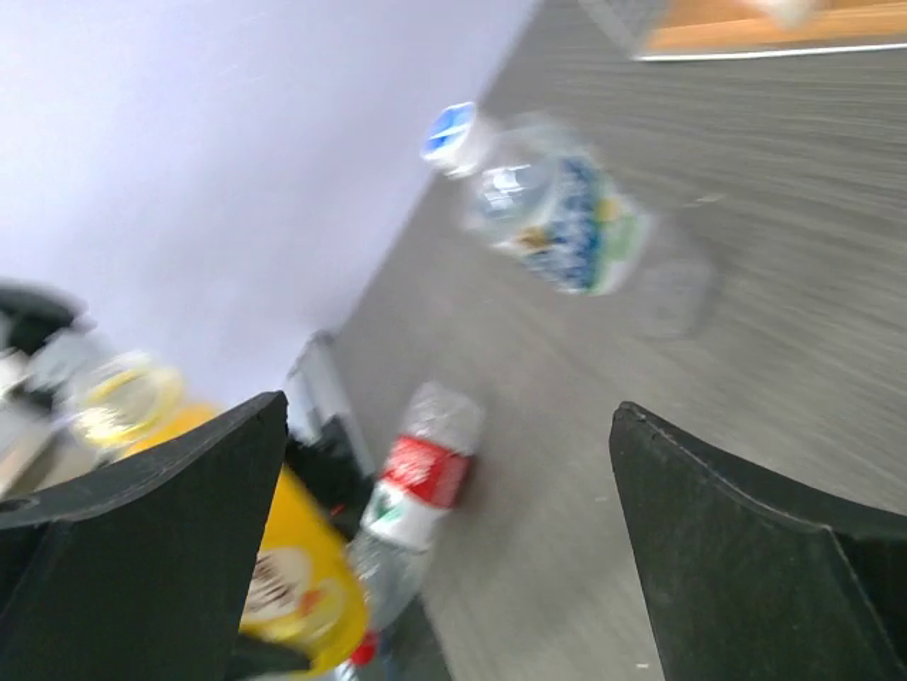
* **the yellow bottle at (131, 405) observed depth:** 17.6 centimeters
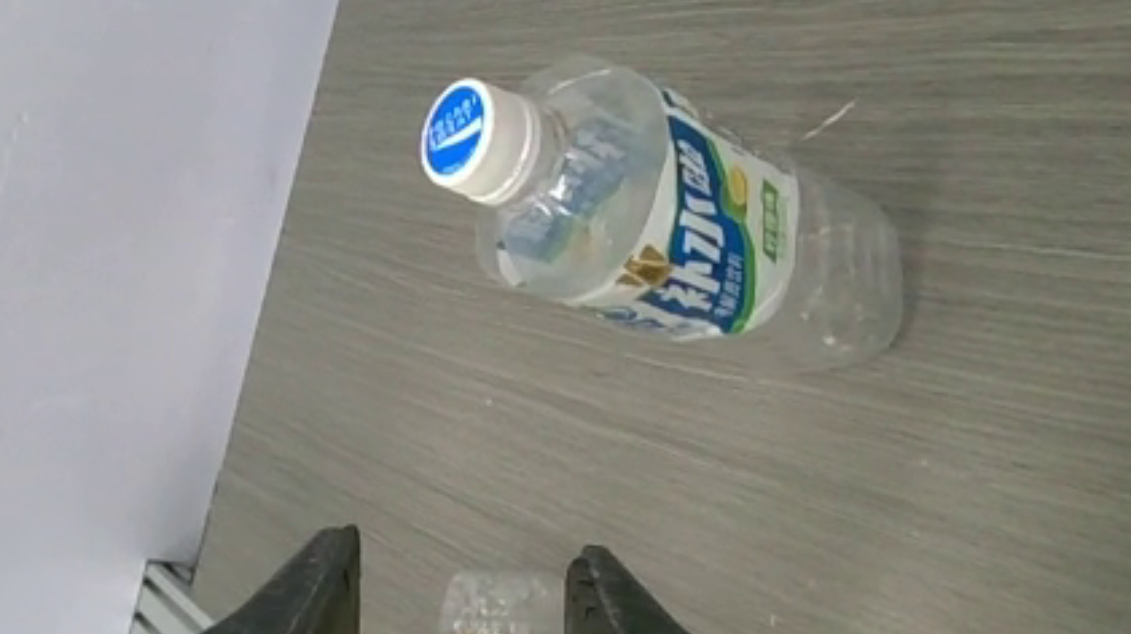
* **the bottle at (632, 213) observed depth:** 29.2 centimeters
